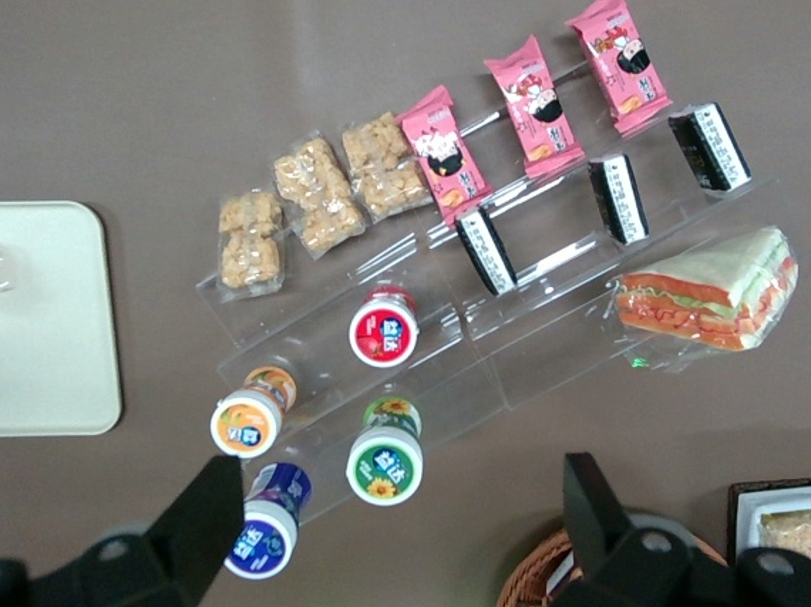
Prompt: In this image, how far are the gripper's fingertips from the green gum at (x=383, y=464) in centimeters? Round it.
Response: Around 26cm, I'd say.

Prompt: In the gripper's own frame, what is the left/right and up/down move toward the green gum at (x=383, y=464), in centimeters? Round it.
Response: It's 3cm to the left and 12cm down in the gripper's frame.

